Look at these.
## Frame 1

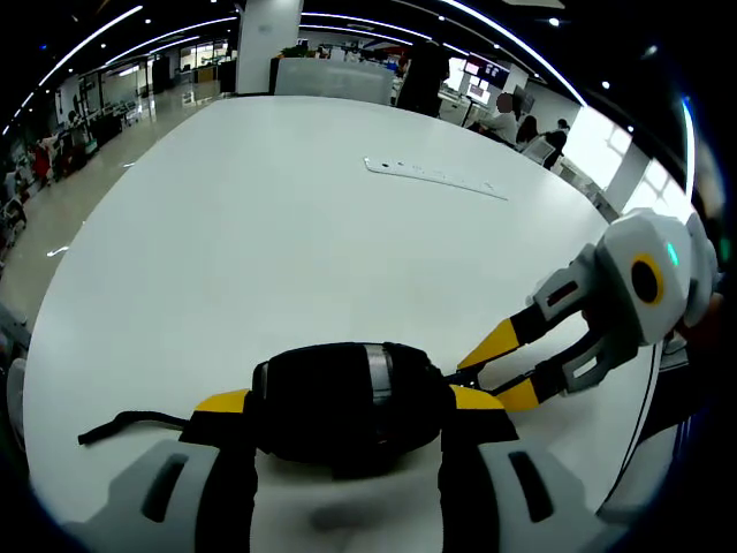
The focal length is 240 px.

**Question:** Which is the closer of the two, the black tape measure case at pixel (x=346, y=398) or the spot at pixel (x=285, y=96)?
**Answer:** the black tape measure case at pixel (x=346, y=398)

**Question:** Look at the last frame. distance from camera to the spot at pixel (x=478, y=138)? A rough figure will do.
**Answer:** 0.81 meters

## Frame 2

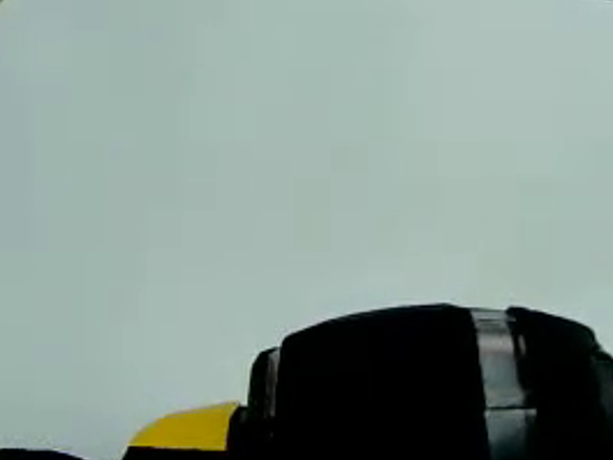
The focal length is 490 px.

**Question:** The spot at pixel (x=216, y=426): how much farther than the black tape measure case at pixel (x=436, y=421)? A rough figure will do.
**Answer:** 0.02 meters

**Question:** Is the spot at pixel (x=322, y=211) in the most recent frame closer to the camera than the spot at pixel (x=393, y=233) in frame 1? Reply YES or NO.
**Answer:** YES

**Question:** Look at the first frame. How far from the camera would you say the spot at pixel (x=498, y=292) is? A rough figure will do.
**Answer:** 0.25 meters

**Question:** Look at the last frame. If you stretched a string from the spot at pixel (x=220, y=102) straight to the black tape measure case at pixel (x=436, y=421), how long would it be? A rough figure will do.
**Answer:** 0.20 meters

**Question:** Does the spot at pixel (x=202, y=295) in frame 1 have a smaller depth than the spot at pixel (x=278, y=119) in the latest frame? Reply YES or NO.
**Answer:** YES

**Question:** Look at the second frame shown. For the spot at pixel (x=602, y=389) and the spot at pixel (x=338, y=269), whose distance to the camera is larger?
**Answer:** the spot at pixel (x=338, y=269)

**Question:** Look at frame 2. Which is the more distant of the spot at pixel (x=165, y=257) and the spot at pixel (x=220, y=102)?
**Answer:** the spot at pixel (x=220, y=102)

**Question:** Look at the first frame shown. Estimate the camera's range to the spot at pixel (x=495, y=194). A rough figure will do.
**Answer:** 0.43 meters

